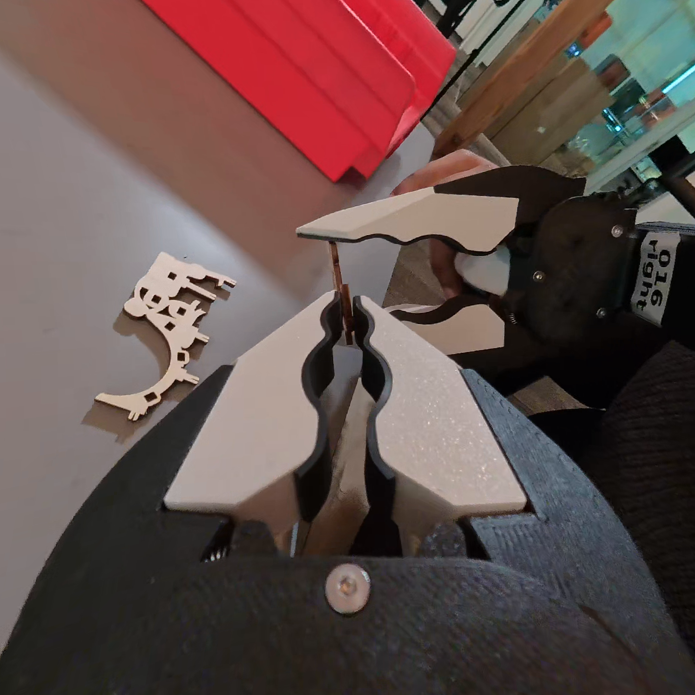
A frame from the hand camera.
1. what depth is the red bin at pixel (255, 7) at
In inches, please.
9.6 in
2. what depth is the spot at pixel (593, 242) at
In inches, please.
6.8 in
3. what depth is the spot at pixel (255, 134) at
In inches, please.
11.3 in
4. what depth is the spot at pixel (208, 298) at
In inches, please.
7.6 in
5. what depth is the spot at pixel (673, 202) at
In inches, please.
98.1 in
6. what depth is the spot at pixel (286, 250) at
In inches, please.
9.8 in
